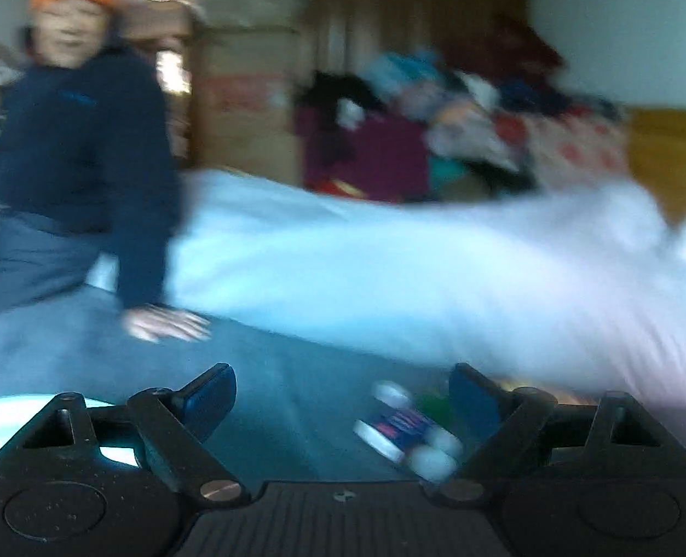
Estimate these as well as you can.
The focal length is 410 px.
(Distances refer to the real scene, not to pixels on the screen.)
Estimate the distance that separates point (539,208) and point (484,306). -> 0.76 metres
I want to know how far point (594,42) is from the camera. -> 1.37 metres
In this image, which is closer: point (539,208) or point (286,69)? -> point (539,208)
